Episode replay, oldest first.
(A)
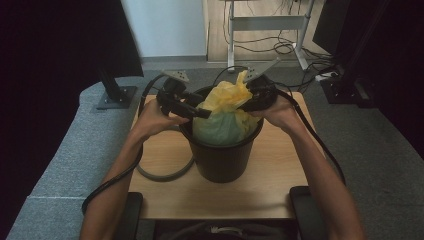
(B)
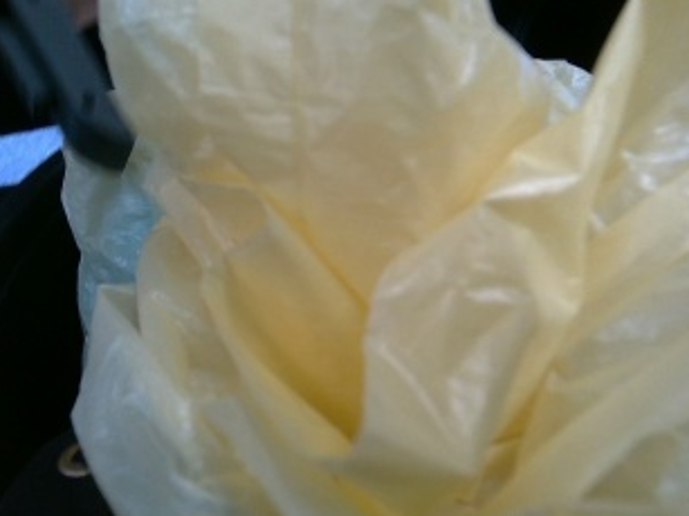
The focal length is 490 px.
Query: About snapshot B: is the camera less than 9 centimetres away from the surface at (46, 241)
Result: no
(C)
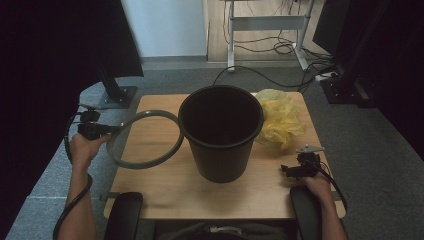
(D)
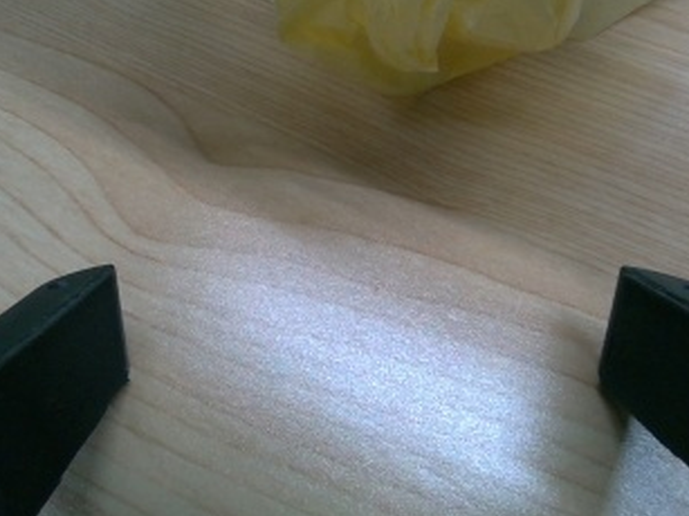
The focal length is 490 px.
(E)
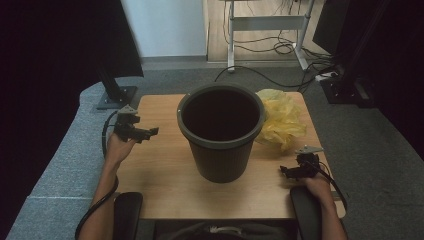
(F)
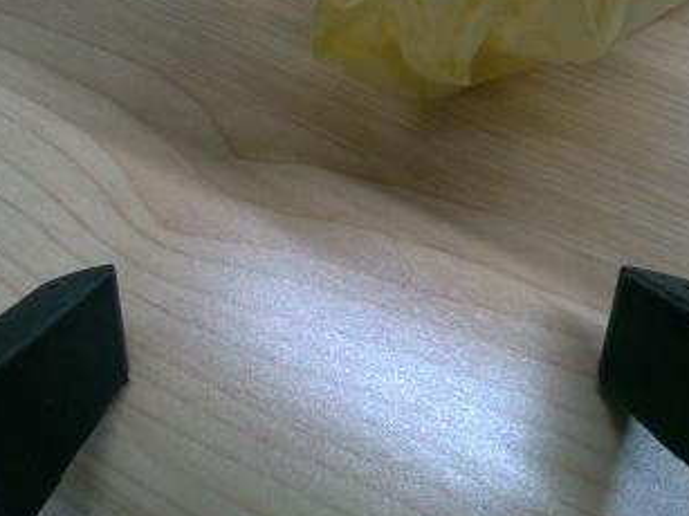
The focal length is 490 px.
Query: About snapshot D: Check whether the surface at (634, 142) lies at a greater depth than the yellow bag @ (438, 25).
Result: yes
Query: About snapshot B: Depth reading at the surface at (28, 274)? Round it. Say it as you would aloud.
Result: seventeen centimetres
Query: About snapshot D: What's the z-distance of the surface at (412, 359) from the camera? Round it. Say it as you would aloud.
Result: ten centimetres
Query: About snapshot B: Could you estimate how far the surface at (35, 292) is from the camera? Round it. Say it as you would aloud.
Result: eighteen centimetres
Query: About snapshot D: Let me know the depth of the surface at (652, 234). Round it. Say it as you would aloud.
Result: eleven centimetres
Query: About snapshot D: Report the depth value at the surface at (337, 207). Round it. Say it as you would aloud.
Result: eleven centimetres
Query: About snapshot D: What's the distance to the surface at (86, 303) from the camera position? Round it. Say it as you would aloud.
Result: seven centimetres
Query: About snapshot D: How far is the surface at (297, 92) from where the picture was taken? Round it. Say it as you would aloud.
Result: thirteen centimetres
